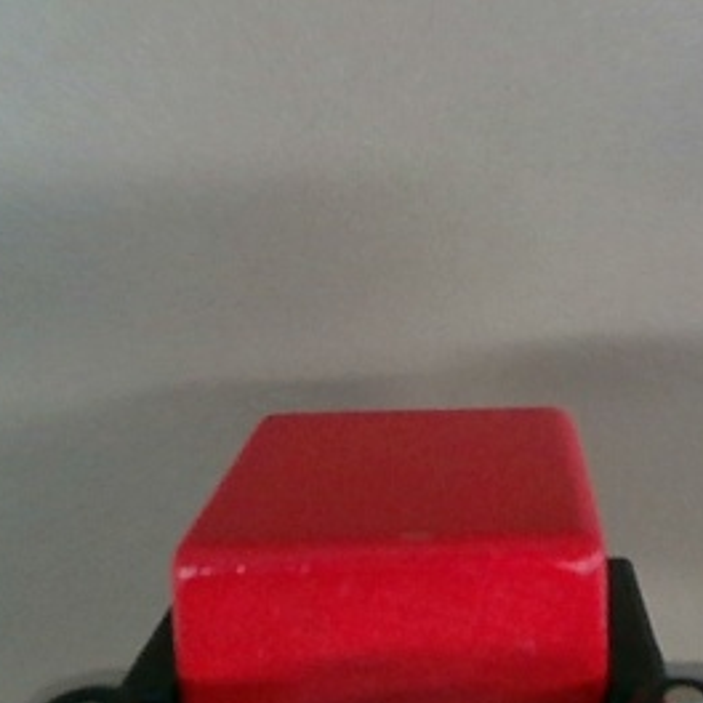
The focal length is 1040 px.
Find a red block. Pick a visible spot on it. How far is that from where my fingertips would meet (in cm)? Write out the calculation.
Where the fingertips would meet: at (415, 612), depth ≈ 16.4 cm
Red block: at (392, 576), depth ≈ 11.3 cm
Ahead = object depth − fingertip depth = 11.3 − 16.4 = -5.1 cm
Right of the fingertips ≈ 0.1 cm
Down from the fingertips ≈ -2.3 cm
Total distance = √(ahead² + right² + down²) = √((-5.1)² + 0.1² + (-2.3)²) = 5.6 cm
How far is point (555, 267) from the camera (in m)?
0.212
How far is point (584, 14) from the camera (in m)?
0.205
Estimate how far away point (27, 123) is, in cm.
20.6
